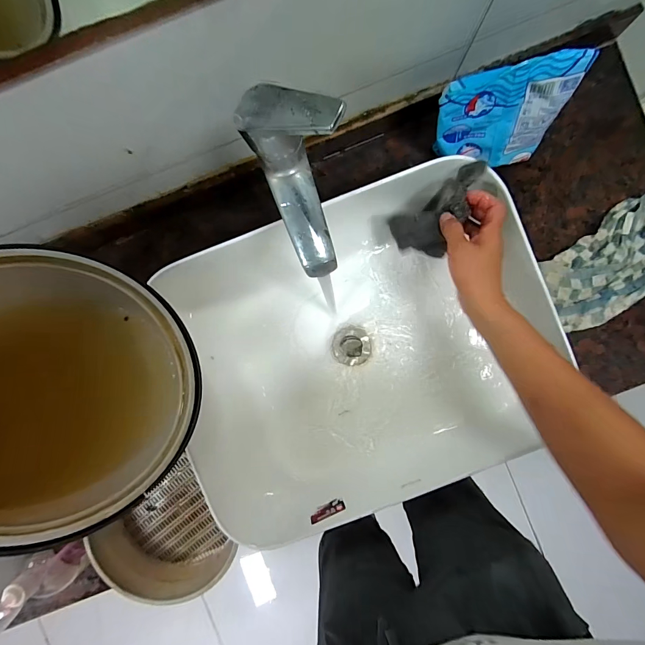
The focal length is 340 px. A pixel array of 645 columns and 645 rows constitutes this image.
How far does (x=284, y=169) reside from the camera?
31.9 centimetres

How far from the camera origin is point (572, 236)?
0.548m

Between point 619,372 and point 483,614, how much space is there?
0.418m

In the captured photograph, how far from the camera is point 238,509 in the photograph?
455 mm

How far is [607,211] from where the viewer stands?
1.793 ft

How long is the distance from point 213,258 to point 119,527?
46.5 cm

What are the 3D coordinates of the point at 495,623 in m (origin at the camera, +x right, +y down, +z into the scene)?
(0.200, 0.349, 0.398)

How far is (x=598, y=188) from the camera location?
54.8cm

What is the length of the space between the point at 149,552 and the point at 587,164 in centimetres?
94.3

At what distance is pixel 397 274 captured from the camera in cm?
52.4

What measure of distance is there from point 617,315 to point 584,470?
1.171ft

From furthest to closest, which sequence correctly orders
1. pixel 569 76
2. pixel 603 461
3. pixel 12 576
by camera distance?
pixel 12 576 → pixel 569 76 → pixel 603 461

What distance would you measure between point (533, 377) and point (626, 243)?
363mm

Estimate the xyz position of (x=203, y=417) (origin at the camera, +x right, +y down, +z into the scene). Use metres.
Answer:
(-0.169, 0.135, 0.490)

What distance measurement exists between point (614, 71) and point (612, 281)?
33.4 cm

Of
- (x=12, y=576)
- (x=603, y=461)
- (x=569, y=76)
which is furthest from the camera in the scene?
(x=12, y=576)

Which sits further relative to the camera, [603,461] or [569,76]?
[569,76]

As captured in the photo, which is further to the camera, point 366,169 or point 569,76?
point 366,169

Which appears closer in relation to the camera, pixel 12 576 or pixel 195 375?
pixel 195 375

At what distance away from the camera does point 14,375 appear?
39.4 centimetres

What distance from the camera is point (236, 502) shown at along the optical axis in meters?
0.459

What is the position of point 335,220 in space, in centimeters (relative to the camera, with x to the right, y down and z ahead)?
(1.9, -14.9, 50.4)

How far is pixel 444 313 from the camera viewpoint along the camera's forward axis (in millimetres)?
524
